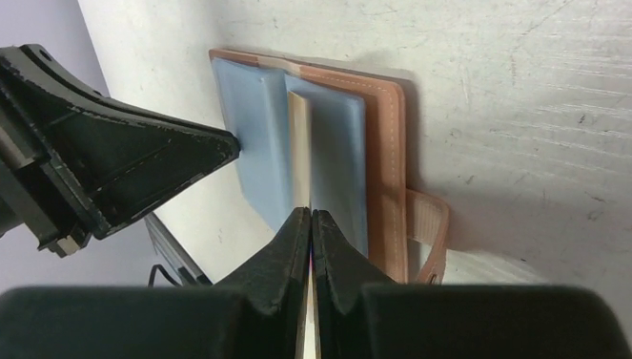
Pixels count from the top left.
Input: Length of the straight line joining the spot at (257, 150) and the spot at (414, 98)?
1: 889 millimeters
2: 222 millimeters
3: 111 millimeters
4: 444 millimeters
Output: 3: 111 millimeters
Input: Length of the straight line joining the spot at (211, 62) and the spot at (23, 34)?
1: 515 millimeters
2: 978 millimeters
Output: 1: 515 millimeters
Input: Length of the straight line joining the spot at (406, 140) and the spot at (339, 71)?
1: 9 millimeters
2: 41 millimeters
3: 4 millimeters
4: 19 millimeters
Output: 2: 41 millimeters
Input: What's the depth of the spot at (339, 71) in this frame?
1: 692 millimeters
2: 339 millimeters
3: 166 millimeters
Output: 3: 166 millimeters
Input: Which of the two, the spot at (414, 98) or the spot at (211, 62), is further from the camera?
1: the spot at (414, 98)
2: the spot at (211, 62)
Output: 2: the spot at (211, 62)
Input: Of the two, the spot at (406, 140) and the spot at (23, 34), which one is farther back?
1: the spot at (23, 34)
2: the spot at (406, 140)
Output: 1: the spot at (23, 34)
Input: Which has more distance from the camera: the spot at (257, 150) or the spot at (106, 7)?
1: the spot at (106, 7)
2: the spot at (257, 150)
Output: 1: the spot at (106, 7)
